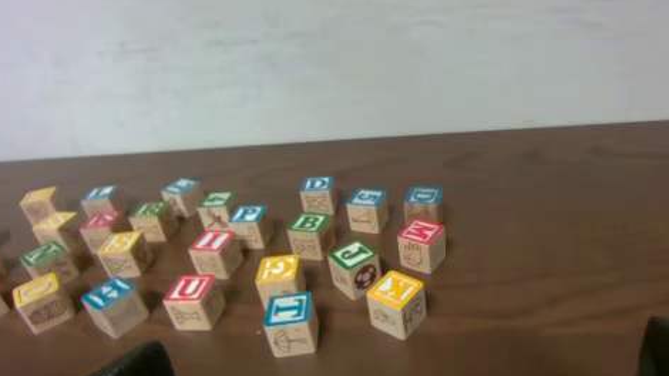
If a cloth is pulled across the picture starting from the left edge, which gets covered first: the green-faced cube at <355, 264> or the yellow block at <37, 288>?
the yellow block
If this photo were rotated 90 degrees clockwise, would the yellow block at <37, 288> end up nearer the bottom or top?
top
